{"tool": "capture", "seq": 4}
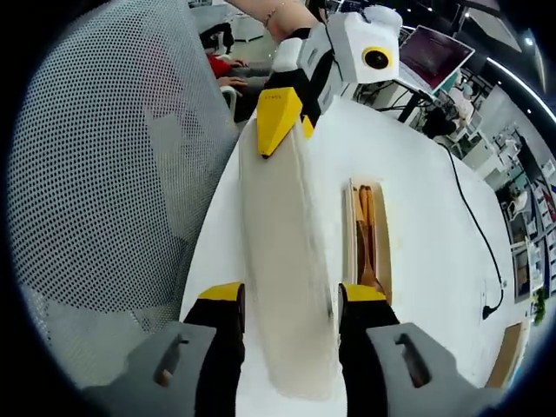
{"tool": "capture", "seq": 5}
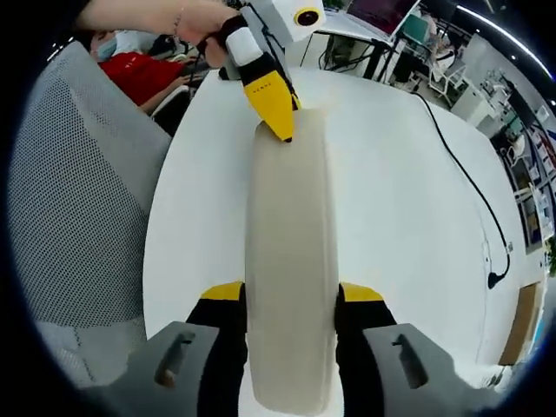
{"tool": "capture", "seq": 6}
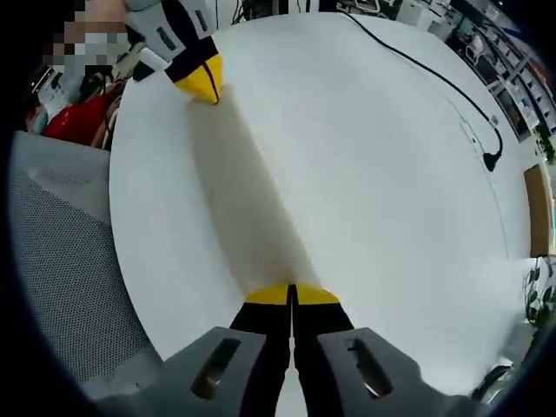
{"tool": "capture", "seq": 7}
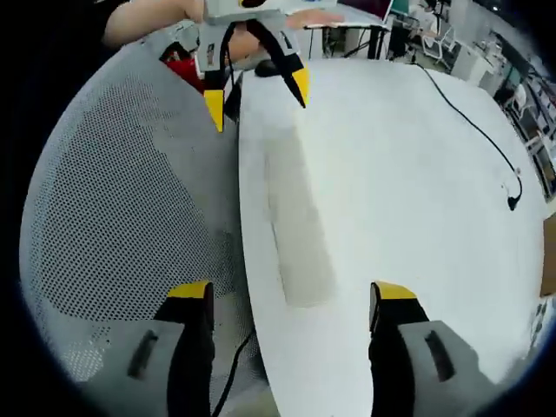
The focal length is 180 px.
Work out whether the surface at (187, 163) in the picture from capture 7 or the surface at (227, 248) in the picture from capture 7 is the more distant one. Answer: The surface at (227, 248) in the picture from capture 7
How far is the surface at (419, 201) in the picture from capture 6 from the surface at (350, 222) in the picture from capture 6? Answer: 9.0 cm
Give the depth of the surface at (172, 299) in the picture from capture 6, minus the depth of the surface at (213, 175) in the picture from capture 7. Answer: -11.5 cm
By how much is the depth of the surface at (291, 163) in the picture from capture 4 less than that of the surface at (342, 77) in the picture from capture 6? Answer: 9.0 cm
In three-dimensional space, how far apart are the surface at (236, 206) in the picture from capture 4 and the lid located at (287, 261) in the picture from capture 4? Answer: 12.5 cm
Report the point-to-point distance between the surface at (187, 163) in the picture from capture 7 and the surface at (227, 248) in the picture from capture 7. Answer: 13.1 cm
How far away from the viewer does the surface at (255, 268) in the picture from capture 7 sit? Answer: 22.6 cm
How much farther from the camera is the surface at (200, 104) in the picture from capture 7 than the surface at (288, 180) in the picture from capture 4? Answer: 13.4 cm
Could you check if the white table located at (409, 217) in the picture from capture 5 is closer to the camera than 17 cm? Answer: No
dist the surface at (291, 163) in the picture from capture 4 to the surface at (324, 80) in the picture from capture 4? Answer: 9.6 cm
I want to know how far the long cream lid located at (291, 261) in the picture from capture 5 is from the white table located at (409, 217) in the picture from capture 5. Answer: 20.1 cm
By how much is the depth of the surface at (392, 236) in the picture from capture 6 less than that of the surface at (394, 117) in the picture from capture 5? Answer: 15.2 cm
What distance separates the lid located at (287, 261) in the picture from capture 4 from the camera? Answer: 10.1 cm
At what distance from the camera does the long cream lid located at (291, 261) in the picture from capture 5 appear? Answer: 10.1 cm
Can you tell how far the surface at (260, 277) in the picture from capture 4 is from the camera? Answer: 10.4 cm
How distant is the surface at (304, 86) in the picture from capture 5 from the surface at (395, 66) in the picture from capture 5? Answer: 214.7 cm
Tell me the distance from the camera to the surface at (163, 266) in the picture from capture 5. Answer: 16.6 cm
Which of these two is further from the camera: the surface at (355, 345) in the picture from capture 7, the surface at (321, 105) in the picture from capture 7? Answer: The surface at (321, 105) in the picture from capture 7
